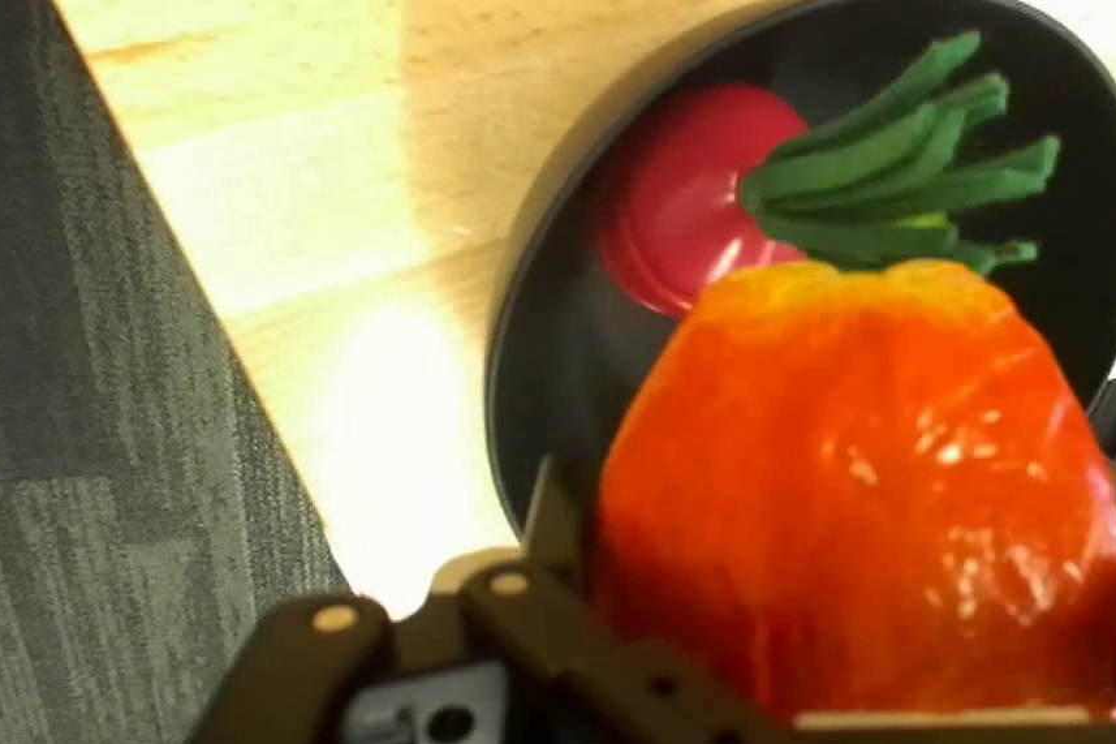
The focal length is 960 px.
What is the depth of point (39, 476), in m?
1.003
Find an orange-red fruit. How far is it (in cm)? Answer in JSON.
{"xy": [860, 529], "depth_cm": 11.6}
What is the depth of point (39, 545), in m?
1.044
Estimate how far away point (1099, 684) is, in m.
0.121
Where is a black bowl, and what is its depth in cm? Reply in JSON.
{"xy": [819, 50], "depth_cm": 23.0}
